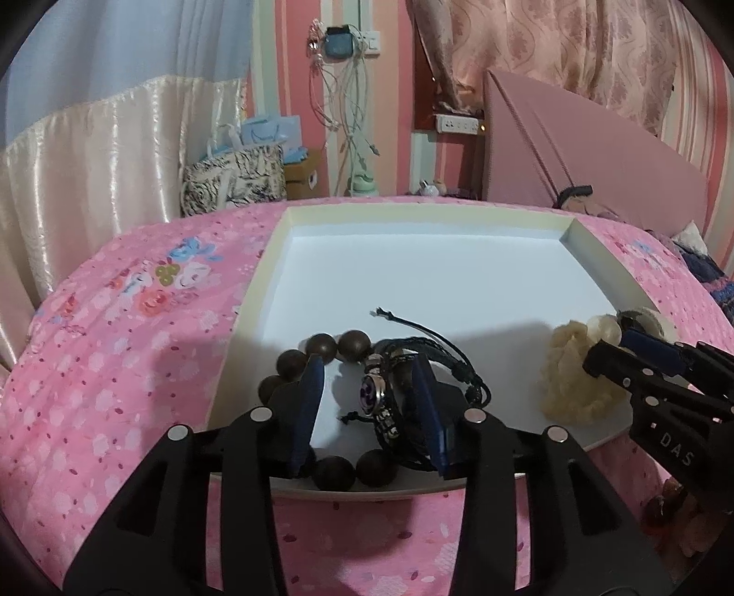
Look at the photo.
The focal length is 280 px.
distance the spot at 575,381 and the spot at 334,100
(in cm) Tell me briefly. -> approx 93.9 cm
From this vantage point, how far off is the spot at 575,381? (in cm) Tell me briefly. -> 12.0 cm.
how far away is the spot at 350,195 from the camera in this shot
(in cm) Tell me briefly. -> Roughly 90.0 cm.
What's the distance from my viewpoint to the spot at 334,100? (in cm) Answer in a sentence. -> That's 73.9 cm.
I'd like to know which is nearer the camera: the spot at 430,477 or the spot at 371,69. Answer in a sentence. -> It looks like the spot at 430,477 is nearer.
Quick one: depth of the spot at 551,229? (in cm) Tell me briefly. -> 27.0 cm.
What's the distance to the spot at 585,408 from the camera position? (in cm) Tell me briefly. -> Depth: 11.3 cm.
